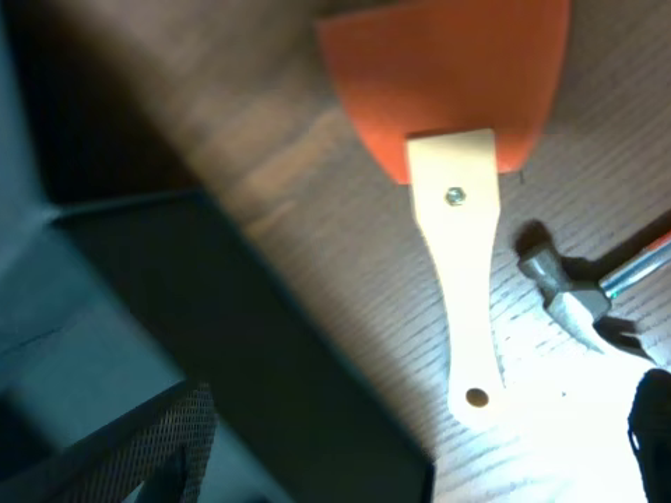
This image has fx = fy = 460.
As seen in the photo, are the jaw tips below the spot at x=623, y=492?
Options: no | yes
no
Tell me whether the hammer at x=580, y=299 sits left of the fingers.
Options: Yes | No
No
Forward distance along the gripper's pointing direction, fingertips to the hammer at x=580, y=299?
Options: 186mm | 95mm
95mm
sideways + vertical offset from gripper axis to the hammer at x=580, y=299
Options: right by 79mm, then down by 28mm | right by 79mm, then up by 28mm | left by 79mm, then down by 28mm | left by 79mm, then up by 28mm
right by 79mm, then down by 28mm
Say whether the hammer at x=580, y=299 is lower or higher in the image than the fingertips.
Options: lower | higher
higher
